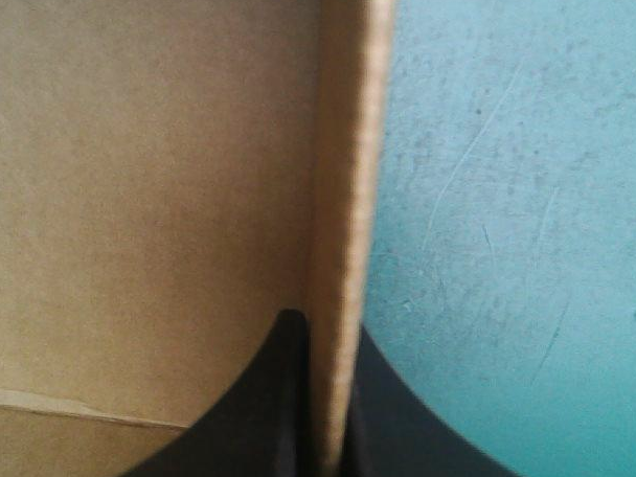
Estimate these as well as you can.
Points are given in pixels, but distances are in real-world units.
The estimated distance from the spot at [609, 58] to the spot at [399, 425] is 0.22 metres.
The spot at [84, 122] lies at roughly 0.17 metres from the camera.
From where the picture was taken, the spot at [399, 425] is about 0.08 metres away.
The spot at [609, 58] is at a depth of 0.23 metres.
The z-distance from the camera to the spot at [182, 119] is 0.17 metres.
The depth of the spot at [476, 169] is 0.23 metres.
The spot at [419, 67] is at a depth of 0.23 metres.
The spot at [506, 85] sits 0.23 metres from the camera.
